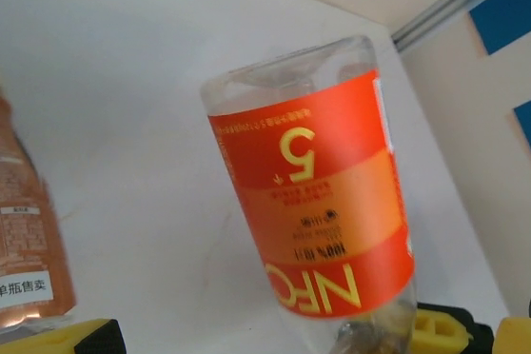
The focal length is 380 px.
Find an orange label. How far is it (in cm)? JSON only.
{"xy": [310, 199], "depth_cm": 11.4}
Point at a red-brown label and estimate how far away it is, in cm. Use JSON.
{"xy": [25, 246], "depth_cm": 17.6}
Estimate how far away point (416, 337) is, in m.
0.18
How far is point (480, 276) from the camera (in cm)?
63.8
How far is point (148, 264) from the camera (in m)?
0.27
